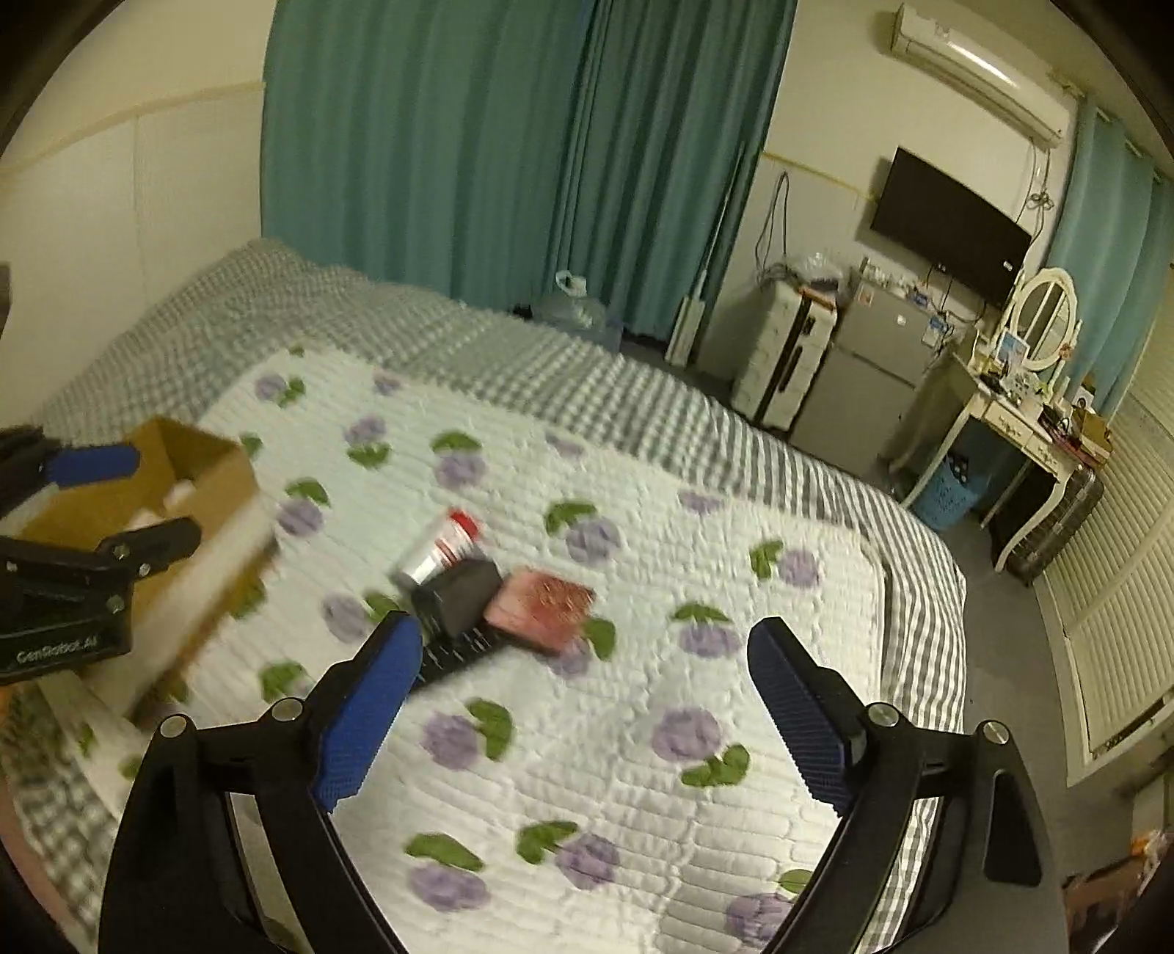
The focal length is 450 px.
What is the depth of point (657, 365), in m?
2.14
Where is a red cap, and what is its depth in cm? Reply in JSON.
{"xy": [464, 524], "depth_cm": 37.1}
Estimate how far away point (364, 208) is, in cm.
105.1
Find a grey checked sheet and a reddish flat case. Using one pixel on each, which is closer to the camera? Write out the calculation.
Grey checked sheet: at (513, 360), depth ≈ 52.4 cm
Reddish flat case: at (541, 601), depth ≈ 34.3 cm
Comparison: 34.3 < 52.4
Closer to the camera: reddish flat case
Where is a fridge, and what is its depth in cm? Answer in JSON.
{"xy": [872, 360], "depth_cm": 142.6}
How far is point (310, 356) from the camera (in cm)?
46.8
